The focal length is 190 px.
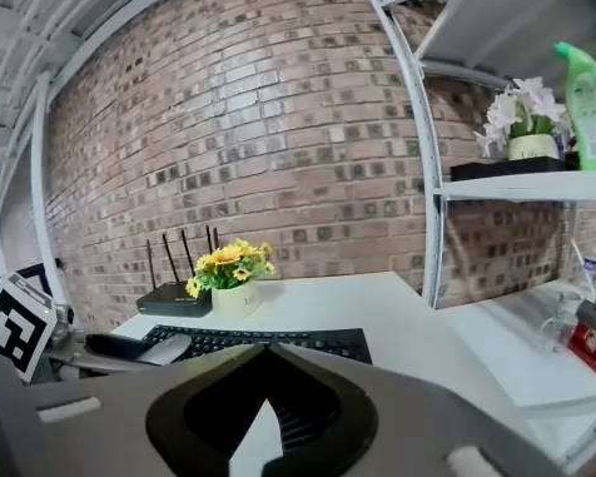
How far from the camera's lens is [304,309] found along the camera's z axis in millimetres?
432

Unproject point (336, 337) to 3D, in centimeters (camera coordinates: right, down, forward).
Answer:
(6.4, 15.6, 27.9)

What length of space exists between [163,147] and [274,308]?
28.95 inches

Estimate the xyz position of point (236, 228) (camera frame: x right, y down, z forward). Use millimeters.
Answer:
(-213, -36, 628)

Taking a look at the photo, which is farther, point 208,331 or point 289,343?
point 208,331

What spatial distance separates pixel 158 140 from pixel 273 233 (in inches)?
24.02

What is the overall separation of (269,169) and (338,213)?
258 millimetres

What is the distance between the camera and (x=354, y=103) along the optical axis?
0.533 m

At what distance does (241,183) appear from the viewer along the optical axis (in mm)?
602

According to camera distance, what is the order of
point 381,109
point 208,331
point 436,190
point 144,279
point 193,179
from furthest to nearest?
point 144,279
point 193,179
point 381,109
point 436,190
point 208,331

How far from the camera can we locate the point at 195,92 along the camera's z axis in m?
0.554

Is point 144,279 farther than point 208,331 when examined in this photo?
Yes

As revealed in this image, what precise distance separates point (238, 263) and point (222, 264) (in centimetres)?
4.2

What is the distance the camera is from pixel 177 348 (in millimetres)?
173

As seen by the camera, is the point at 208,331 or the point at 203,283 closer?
the point at 208,331

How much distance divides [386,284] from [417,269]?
18.1 cm

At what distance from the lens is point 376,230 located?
59.3cm

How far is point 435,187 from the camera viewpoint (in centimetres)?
49.6

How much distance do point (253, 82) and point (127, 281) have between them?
107.4 cm

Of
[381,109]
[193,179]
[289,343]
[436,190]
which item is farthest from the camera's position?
[193,179]

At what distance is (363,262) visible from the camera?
0.612 m

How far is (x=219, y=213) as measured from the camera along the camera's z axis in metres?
0.624

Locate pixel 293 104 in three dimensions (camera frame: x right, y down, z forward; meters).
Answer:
(-0.002, -0.432, 0.547)
